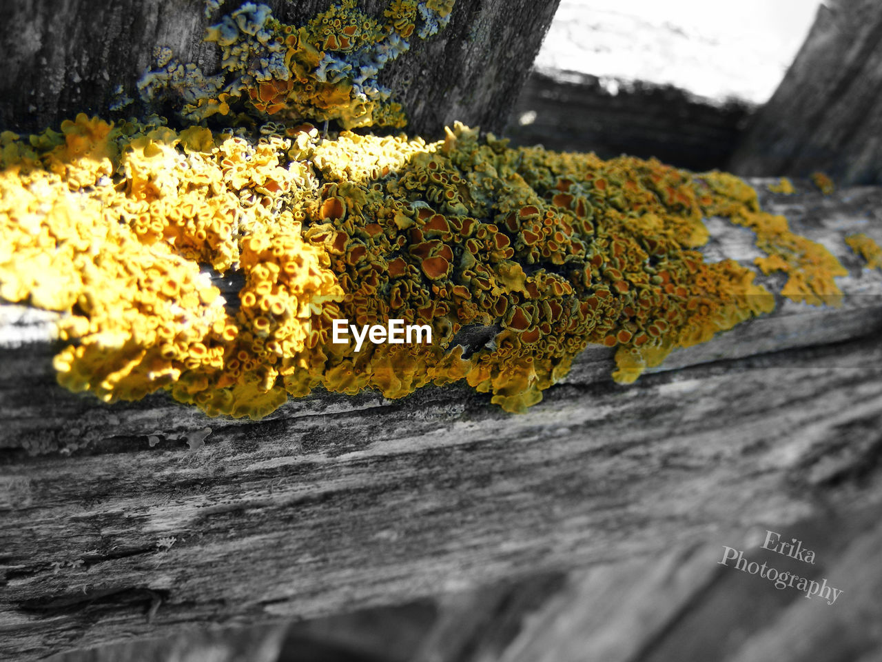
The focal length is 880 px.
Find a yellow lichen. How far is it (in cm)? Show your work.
Position in the image: (777, 243)
Edge pixels: (703, 176), (841, 303)
Apparent size = √((841 - 703)² + (303 - 176)²) = 188 px
Physical size ≈ 3.3 cm
Depth = focal length × physical size / apparent size = 880 × 3.3 / 188 = 15.4 cm
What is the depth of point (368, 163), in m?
0.128
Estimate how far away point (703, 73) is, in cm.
18.0
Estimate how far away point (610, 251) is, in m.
0.137
